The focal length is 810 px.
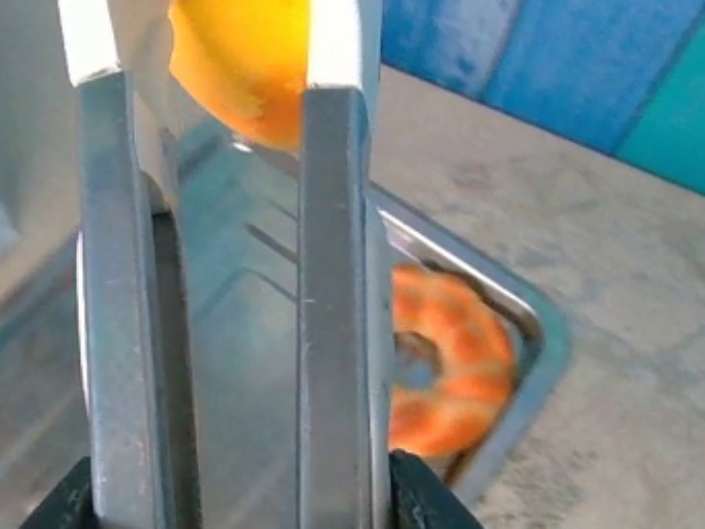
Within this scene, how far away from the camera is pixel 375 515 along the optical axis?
0.275 ft

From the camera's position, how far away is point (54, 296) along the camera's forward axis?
0.44m

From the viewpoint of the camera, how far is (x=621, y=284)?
503mm

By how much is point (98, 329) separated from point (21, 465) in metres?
0.35

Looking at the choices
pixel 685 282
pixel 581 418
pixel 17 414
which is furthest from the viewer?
pixel 685 282

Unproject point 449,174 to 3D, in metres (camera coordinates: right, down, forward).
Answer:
(0.060, -0.058, 0.528)

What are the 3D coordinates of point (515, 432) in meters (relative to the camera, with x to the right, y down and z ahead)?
(0.082, 0.086, 0.438)

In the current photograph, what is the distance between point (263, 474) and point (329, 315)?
13.60 inches

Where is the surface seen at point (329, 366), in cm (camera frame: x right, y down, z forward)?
(-0.3, 1.1, 8.6)

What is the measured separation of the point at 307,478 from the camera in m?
0.08

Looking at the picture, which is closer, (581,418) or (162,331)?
(162,331)

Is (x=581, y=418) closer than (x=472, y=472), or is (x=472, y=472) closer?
(x=472, y=472)

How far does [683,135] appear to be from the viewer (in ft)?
1.76

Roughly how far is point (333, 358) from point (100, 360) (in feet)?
0.08

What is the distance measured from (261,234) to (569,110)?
0.742 ft

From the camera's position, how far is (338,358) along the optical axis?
0.09 m

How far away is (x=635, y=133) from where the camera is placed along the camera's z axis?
21.62 inches

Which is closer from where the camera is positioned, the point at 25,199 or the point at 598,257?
the point at 25,199

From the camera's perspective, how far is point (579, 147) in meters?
0.55

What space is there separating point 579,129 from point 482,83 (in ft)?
0.23

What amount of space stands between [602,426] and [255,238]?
0.22m

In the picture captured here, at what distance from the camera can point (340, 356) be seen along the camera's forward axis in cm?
8.6

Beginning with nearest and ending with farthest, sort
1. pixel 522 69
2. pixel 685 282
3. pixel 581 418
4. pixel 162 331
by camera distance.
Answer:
1. pixel 162 331
2. pixel 581 418
3. pixel 685 282
4. pixel 522 69
